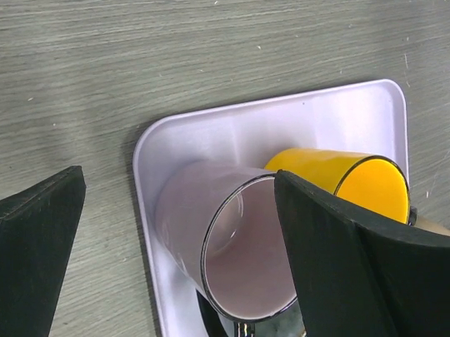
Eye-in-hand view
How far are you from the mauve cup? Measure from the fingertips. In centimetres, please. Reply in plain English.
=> It's 11.4cm.
